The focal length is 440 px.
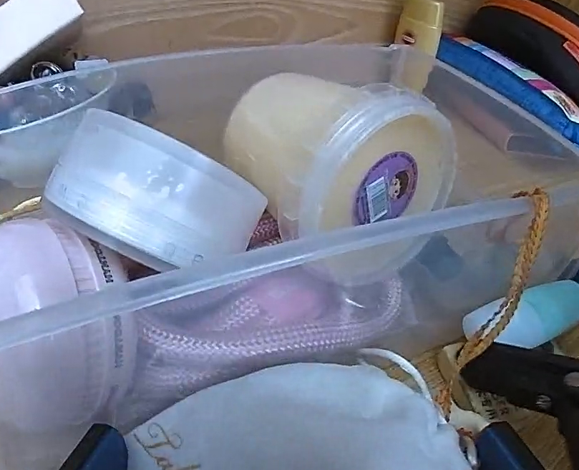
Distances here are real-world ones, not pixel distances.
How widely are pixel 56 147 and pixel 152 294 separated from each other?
0.549 feet

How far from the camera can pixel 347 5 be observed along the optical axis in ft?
1.167

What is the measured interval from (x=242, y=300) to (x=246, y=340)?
1.9 centimetres

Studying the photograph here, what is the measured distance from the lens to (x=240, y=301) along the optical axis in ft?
0.311

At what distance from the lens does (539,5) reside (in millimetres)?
327

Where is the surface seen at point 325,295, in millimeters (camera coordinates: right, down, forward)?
(9, 15, 109)

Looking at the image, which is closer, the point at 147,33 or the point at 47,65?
the point at 47,65

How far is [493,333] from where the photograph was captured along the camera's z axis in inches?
5.12

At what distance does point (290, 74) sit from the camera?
0.159 meters

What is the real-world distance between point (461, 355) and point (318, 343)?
0.173ft

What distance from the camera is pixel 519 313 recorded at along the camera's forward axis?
0.483ft

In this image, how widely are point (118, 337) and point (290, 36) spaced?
329 mm

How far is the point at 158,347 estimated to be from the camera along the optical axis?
95 millimetres

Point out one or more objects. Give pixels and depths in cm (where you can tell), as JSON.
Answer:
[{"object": "frosted round container", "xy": [152, 200], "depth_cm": 10.4}, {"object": "pale yellow lidded tub", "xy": [346, 164], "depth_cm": 11.9}, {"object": "pink round case", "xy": [38, 300]}]

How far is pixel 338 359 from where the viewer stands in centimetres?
13.8

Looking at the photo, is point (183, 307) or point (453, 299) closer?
point (183, 307)

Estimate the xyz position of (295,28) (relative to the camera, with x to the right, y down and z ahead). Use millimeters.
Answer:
(4, -178, 349)

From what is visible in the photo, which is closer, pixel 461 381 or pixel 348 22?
pixel 461 381
